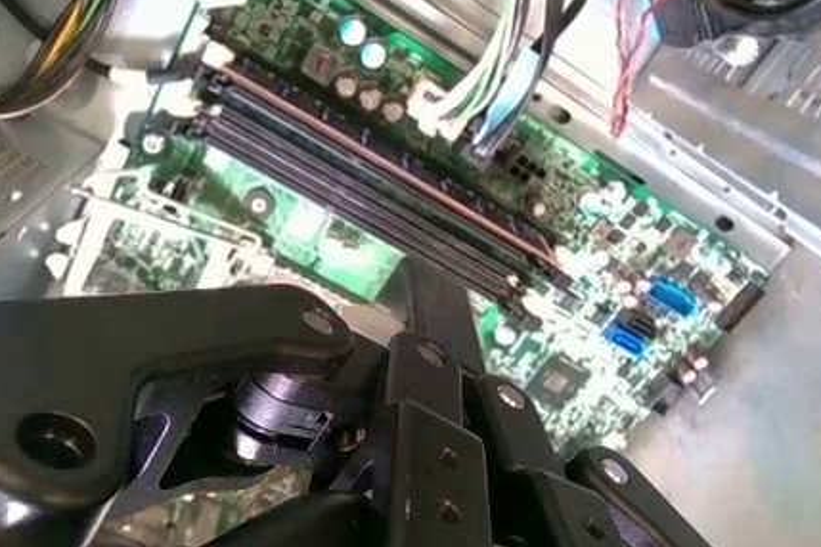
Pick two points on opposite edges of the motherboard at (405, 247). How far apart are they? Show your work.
Physical size ≈ 23.2 cm
Endpoints: (177, 115), (674, 403)
Apparent size = sqrt((674 - 177)^2 + (403 - 115)^2) = 574 px
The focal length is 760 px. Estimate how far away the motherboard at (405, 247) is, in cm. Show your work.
Distance from the camera = focal length * physical size / apparent size = 760 * 23.2 / 574 = 30.7 cm
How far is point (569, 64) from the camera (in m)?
0.278
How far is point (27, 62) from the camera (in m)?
0.268
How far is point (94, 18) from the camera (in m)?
0.249
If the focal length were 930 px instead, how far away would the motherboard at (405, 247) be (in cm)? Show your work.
Distance from the camera = focal length * physical size / apparent size = 930 * 23.2 / 574 = 37.6 cm
